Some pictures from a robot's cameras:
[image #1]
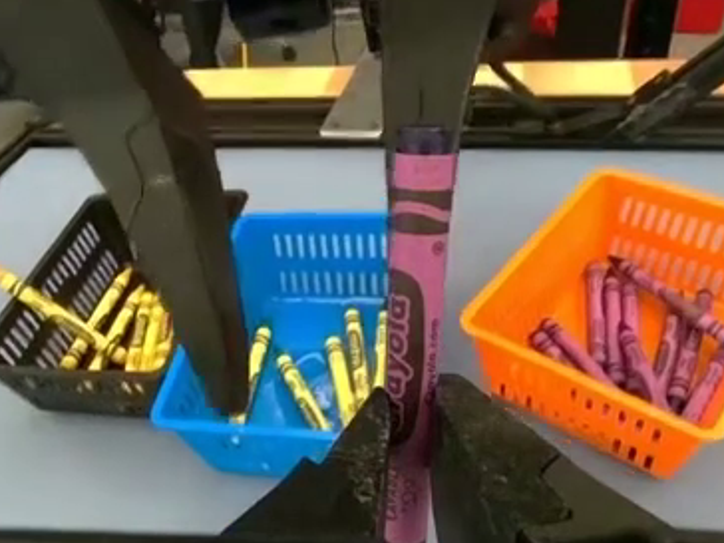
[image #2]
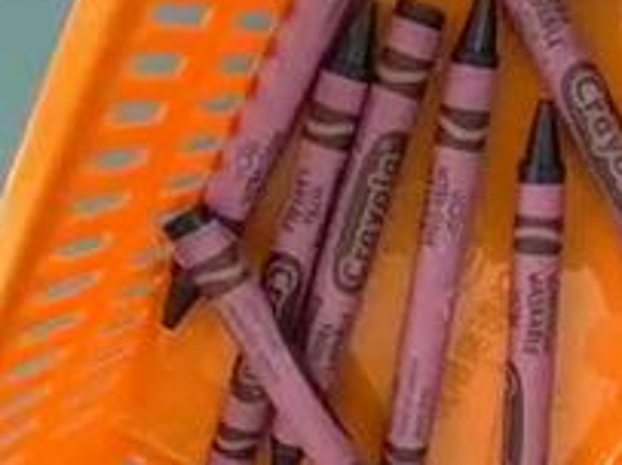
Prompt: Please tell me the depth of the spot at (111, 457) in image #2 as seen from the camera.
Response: 187 millimeters

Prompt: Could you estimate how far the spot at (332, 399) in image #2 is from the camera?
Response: 182 millimeters

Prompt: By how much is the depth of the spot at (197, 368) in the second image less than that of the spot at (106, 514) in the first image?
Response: 110 millimeters

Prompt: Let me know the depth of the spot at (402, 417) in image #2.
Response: 174 millimeters

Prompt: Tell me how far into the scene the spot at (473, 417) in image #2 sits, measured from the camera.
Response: 178 millimeters

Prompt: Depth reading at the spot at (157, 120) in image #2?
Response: 146 millimeters

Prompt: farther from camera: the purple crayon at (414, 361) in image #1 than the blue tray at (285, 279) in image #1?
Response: no

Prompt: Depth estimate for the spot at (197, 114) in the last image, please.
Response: 156 millimeters

